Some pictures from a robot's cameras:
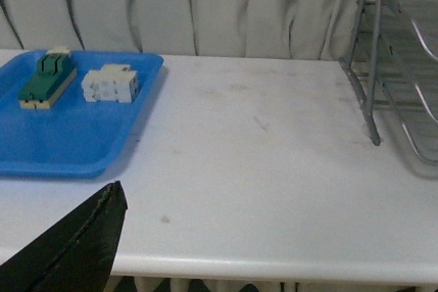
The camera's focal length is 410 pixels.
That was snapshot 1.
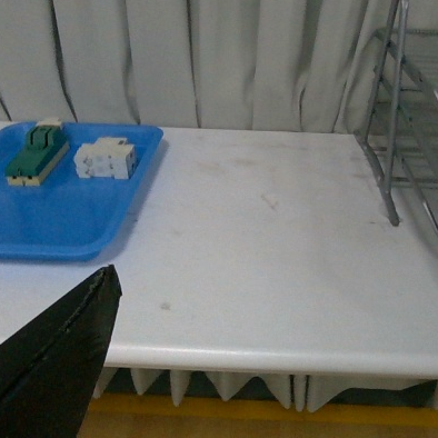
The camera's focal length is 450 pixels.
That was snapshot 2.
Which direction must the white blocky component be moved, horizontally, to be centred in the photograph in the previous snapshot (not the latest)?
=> Right
